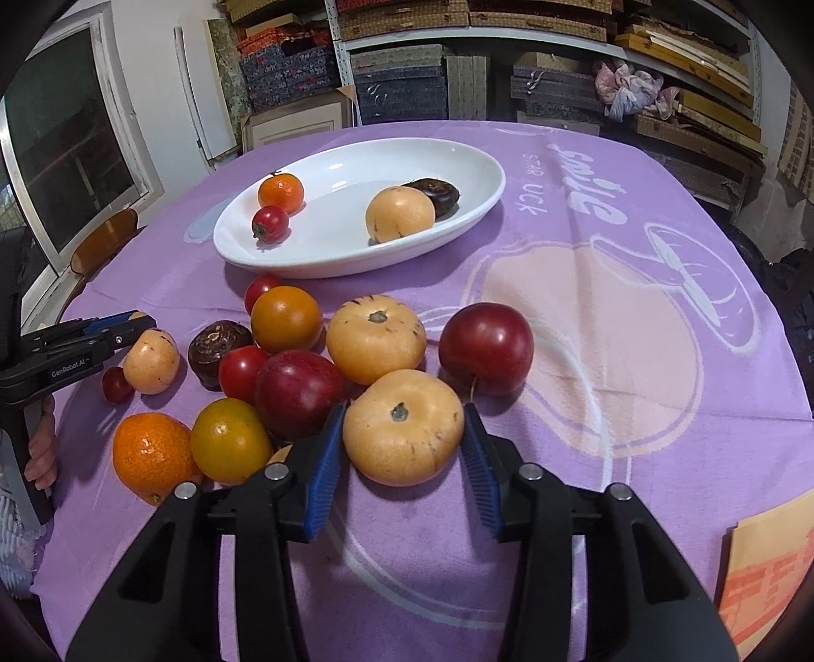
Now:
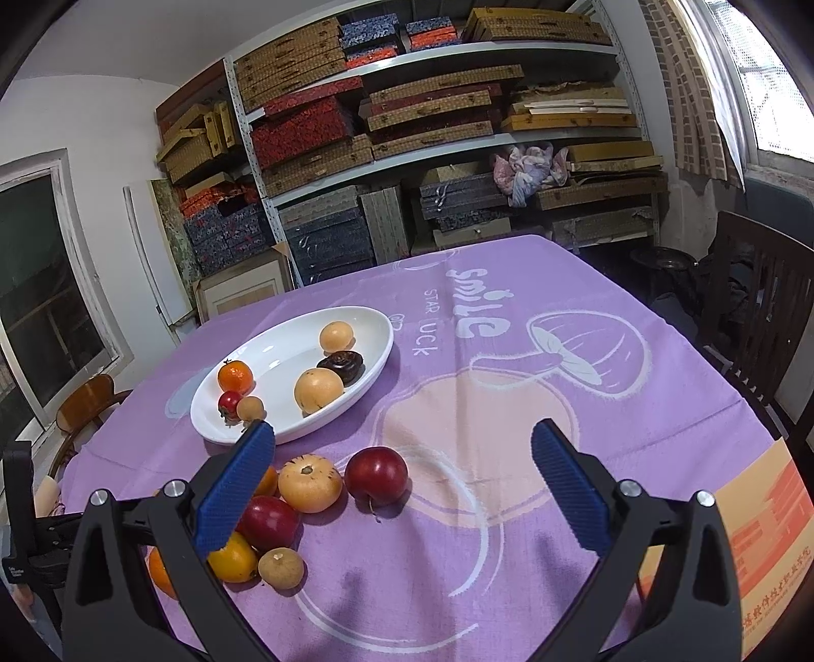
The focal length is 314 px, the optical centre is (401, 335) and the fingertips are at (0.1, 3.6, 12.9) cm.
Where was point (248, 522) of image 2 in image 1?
[270, 392]
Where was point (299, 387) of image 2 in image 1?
[376, 205]
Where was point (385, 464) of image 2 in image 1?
[513, 332]
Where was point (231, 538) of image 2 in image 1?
[239, 415]
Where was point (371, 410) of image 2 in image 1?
[468, 256]
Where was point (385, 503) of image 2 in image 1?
[491, 391]
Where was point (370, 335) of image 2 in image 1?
[471, 172]
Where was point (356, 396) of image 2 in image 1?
[452, 234]
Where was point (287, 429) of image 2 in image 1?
[346, 255]
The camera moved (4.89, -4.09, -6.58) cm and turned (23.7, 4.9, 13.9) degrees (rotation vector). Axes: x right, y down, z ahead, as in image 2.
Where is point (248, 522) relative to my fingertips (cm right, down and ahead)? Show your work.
Same point in image 1: (270, 392)
Lens distortion: too large to triangulate
Depth ≈ 15.4 cm
Right of the camera ≈ -9.6 cm
Down from the camera ≈ 11.7 cm
From the fingertips = (right, down, depth) - fingertips = (-9.6, 11.7, 15.4) - (0.1, 3.6, 12.9) = (-9.7, 8.1, 2.5) cm
Would the fingertips close on that exact spot? no
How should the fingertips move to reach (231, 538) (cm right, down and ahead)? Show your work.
Same point in image 1: (239, 415)
Lens distortion: too large to triangulate
Depth ≈ 14.4 cm
Right of the camera ≈ -10.6 cm
Down from the camera ≈ 12.7 cm
From the fingertips = (right, down, depth) - fingertips = (-10.6, 12.7, 14.4) - (0.1, 3.6, 12.9) = (-10.7, 9.1, 1.5) cm
Would the fingertips close on that exact spot? no
